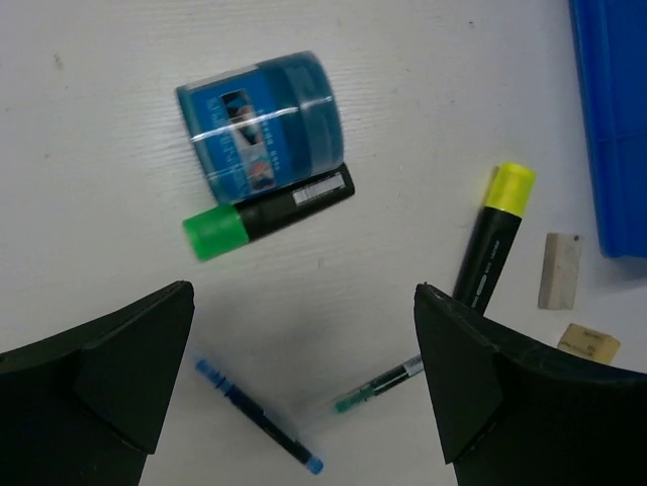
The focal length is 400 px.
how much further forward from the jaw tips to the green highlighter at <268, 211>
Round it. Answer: roughly 0.08 meters
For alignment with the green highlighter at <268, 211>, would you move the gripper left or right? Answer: left
